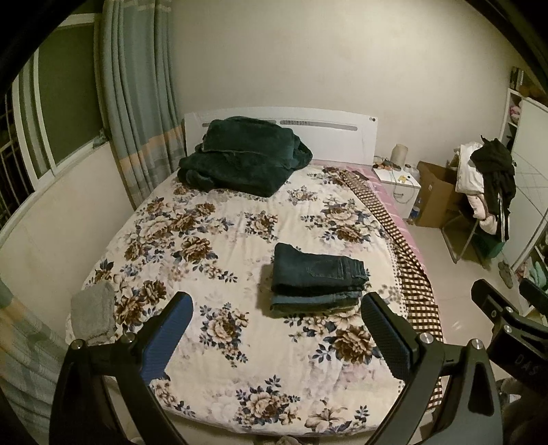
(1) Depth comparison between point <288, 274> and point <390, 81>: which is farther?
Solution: point <390, 81>
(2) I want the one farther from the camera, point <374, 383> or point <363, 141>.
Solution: point <363, 141>
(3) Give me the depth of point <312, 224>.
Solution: 0.935m
